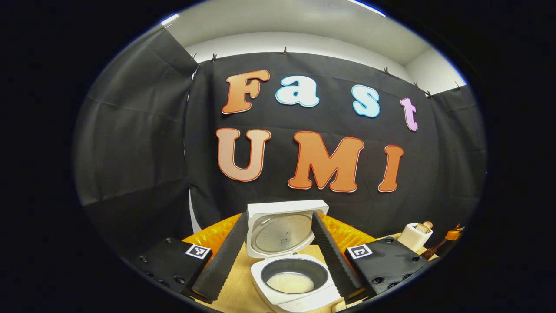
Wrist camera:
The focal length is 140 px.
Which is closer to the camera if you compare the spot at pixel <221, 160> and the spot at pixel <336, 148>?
The spot at pixel <336, 148>.

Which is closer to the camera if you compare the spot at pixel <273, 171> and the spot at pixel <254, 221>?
The spot at pixel <254, 221>.

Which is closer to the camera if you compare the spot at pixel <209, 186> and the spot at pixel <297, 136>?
The spot at pixel <297, 136>.

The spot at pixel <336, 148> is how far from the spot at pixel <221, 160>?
Around 61.2 centimeters.

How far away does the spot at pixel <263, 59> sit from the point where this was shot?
Around 68.4 centimeters.

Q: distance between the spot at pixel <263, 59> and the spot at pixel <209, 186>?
Around 98.5 centimeters.

